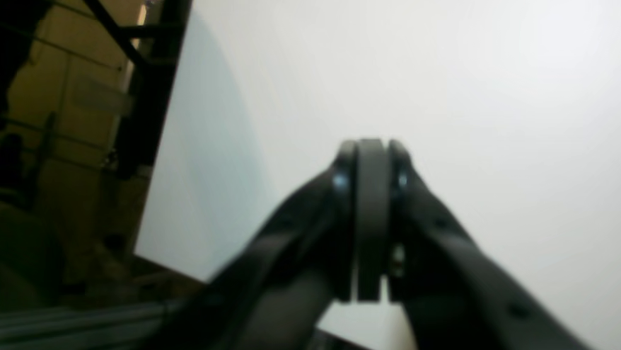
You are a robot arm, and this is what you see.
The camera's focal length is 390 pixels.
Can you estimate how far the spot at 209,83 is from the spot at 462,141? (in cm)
20.1 cm
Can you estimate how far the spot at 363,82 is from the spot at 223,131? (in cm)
11.4 cm
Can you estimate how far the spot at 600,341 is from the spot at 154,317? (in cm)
60.8 cm
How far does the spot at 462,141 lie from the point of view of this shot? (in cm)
17.5 cm
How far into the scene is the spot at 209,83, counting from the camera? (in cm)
30.2 cm
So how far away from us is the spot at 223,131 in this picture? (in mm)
283 mm
